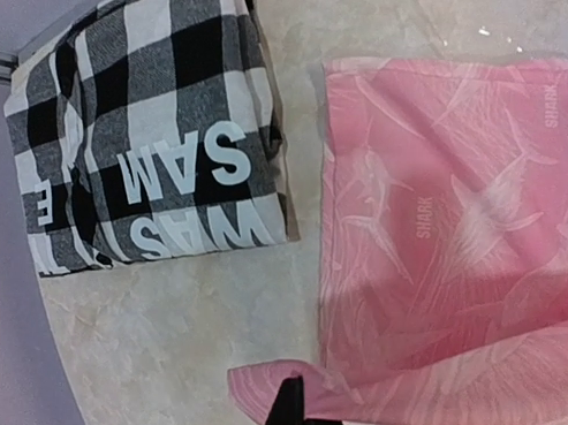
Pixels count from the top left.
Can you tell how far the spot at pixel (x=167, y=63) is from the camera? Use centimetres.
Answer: 23.0 cm
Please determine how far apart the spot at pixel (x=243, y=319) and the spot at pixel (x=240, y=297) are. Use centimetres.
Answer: 1.6 cm
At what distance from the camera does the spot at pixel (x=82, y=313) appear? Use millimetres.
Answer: 341 mm
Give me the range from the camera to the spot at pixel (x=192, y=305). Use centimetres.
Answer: 28.9 cm
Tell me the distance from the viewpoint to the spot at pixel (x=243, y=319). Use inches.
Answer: 10.8 in
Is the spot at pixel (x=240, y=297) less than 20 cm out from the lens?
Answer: No
